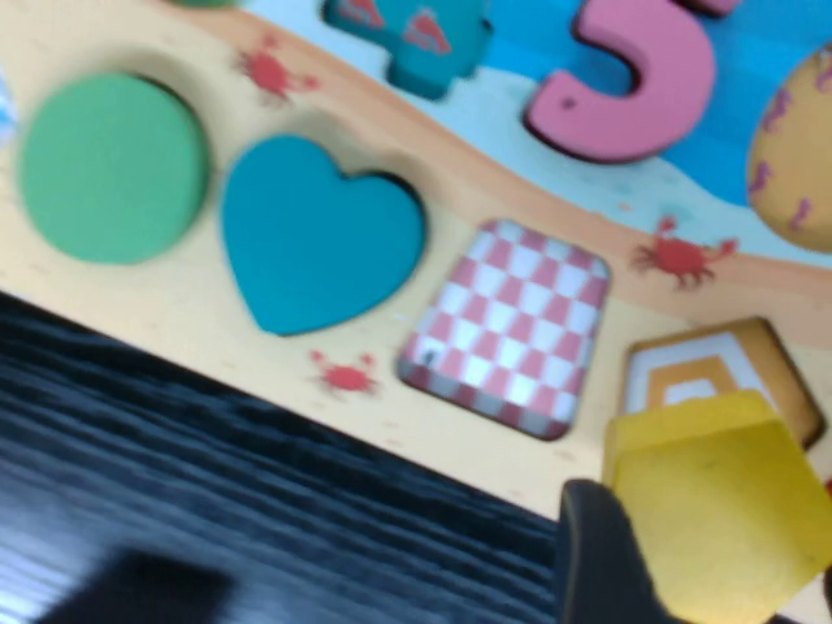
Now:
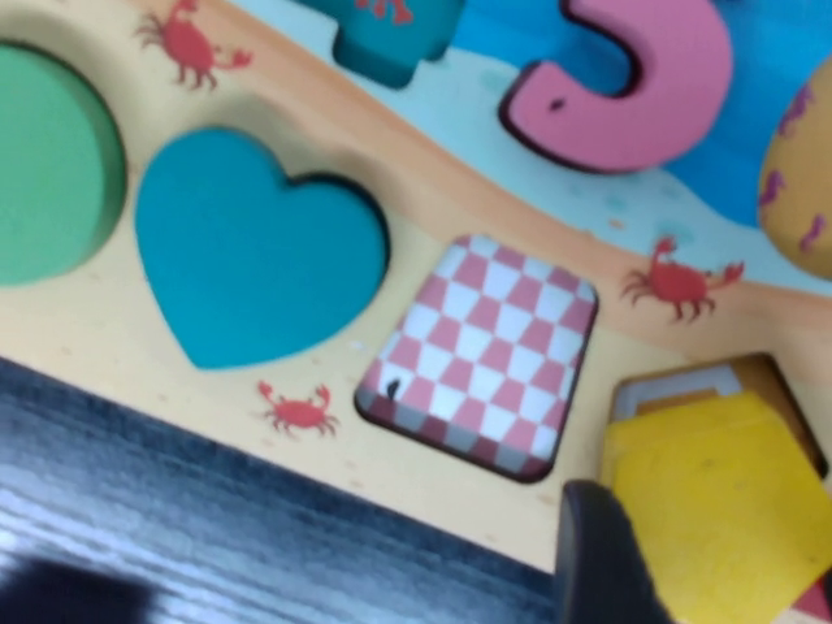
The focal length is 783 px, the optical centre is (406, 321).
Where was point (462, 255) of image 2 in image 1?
[490, 239]
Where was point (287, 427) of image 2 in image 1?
[336, 390]
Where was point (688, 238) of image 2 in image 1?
[687, 217]
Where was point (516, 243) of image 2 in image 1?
[537, 226]
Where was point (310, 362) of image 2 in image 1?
[359, 332]
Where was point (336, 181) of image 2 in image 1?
[384, 176]
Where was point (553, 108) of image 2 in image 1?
[566, 106]
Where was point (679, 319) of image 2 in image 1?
[682, 287]
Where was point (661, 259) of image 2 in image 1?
[664, 236]
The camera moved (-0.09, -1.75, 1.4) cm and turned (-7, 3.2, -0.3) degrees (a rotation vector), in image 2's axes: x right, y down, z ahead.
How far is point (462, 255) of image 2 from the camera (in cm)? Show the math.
Match in image 1: (490, 239)
Lens distortion: small
With the camera's turn undone = (490, 239) rotated by (7, -3.2, 0.3) degrees = (448, 141)
Shift in y = 141 − 255 = -114 px
Pixels from centre = 141 − 321 = -180 px
Depth = (focal length × move down − pixels from centre × move ahead) / shift = (783 × (-1.75) − (-180) × 1.4) / (-114) = (-1370.25 − (-252)) / (-114) = -1118.25 / (-114) = 9.8 cm
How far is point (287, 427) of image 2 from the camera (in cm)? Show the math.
Match in image 1: (336, 390)
Lens distortion: small
With the camera's turn undone = (336, 390) rotated by (7, -3.2, 0.3) degrees = (292, 294)
Shift in y = 294 − 427 = -133 px
Pixels from centre = 294 − 321 = -27 px
Depth = (focal length × move down − pixels from centre × move ahead) / shift = (783 × (-1.75) − (-27) × 1.4) / (-133) = (-1370.25 − (-37.8)) / (-133) = -1332.45 / (-133) = 10.0 cm
